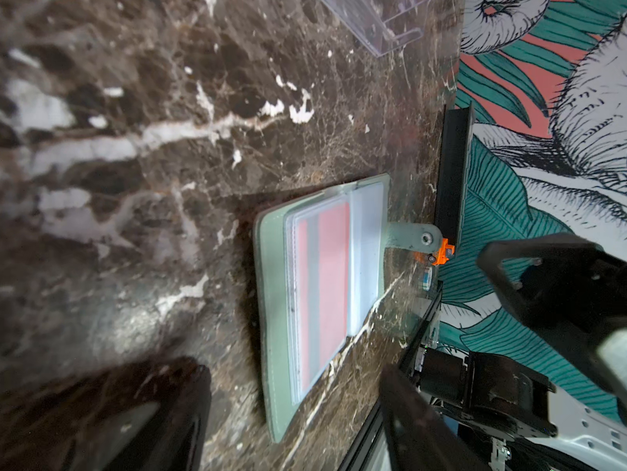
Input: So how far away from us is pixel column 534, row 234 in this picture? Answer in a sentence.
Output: The distance between the camera and pixel column 534, row 234 comes out to 23.5 in.
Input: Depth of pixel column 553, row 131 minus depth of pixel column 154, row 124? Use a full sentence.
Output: Along the optical axis, pixel column 553, row 131 is offset behind pixel column 154, row 124 by 19.4 in.
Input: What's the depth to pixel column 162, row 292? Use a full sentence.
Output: Seen from the camera, pixel column 162, row 292 lies at a depth of 3.1 in.
